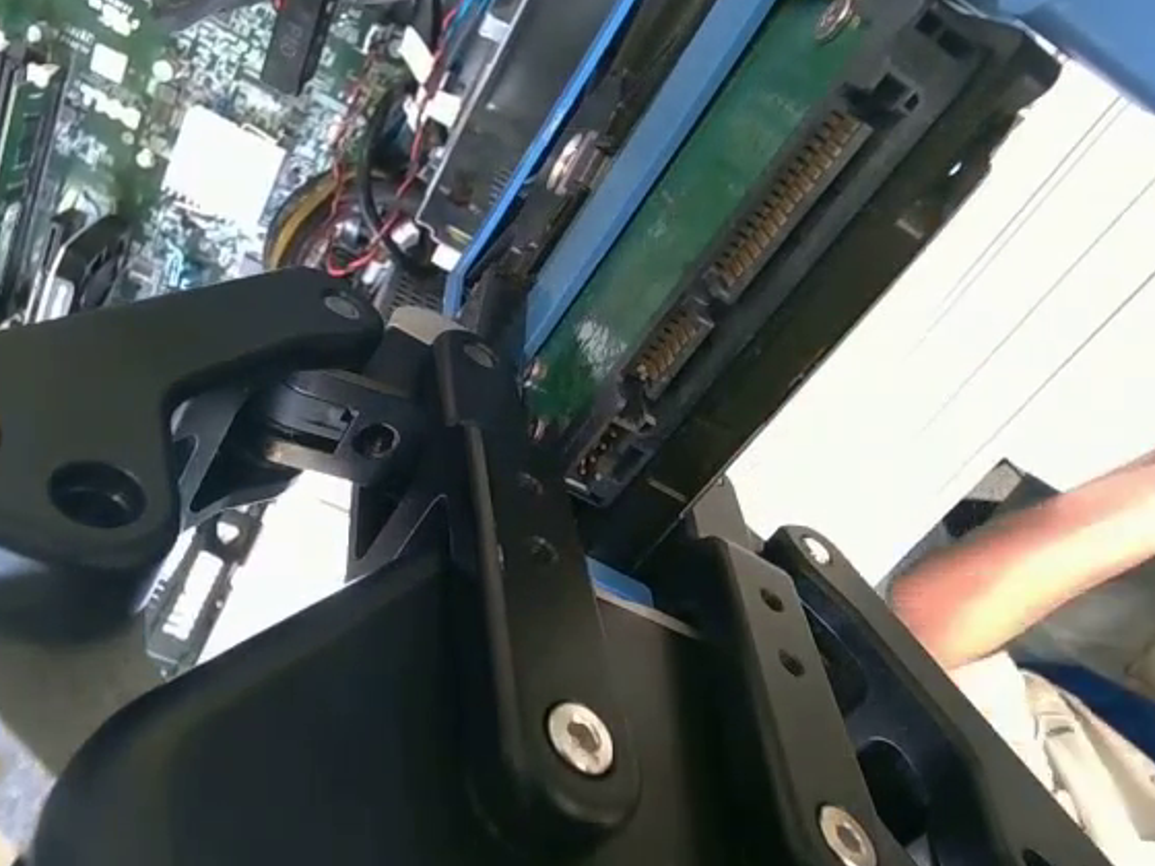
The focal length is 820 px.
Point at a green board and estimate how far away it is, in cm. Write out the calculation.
Position in the image: (784, 77)
Edges: (547, 421), (814, 34)
Apparent size = √((814 − 547)² + (421 − 34)²) = 470 px
True size ≈ 6.2 cm
Distance = focal length × true size ÷ apparent size = 820 × 6.2 ÷ 470 = 10.8 cm
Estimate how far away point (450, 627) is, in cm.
7.8
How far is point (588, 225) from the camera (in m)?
0.13
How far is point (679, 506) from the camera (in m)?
0.11
